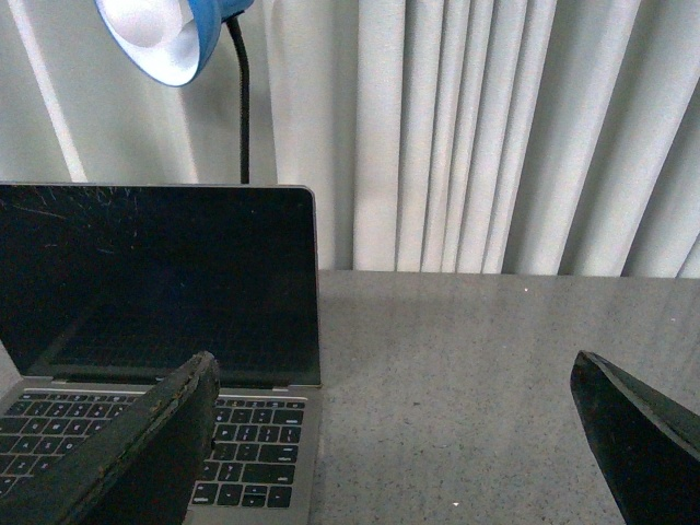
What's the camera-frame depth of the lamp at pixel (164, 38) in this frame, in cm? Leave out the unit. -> 34.4
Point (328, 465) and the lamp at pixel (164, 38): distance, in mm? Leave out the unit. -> 369
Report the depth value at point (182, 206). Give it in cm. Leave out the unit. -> 32.2
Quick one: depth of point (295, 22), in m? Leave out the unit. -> 0.456
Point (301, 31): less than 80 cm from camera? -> yes
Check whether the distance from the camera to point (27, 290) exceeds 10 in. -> yes
